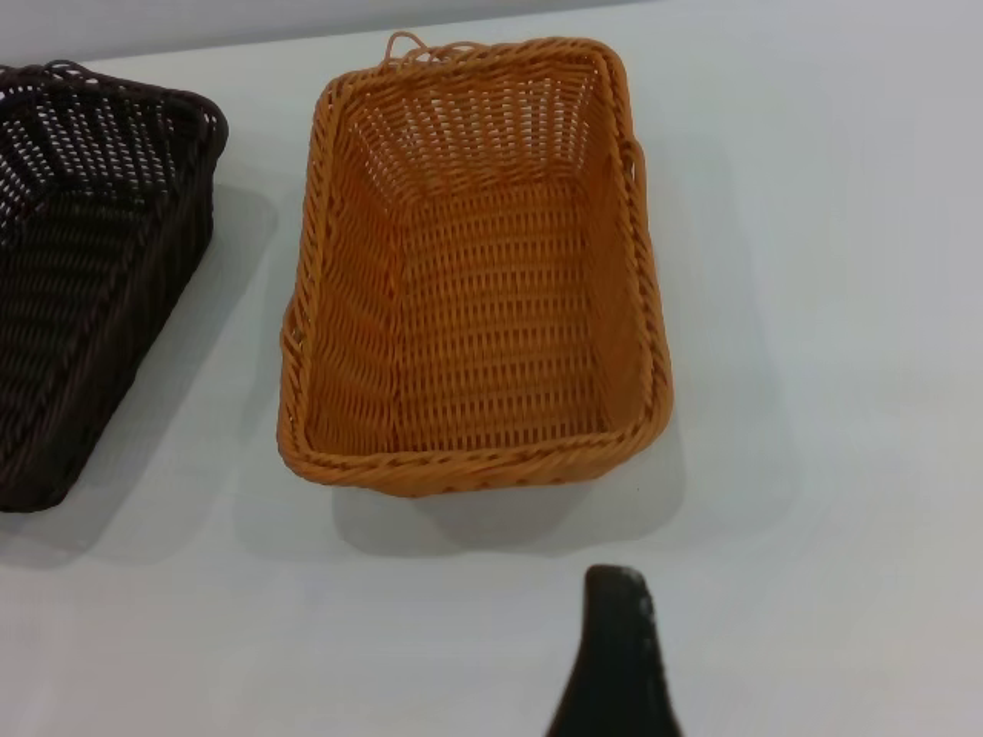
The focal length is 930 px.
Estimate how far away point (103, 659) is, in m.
0.52
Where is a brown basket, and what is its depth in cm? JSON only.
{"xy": [478, 277], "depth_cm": 58.9}
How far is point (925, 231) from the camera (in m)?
0.56
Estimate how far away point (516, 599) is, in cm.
49.4
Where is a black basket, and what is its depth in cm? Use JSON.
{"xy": [85, 277], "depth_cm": 63.9}
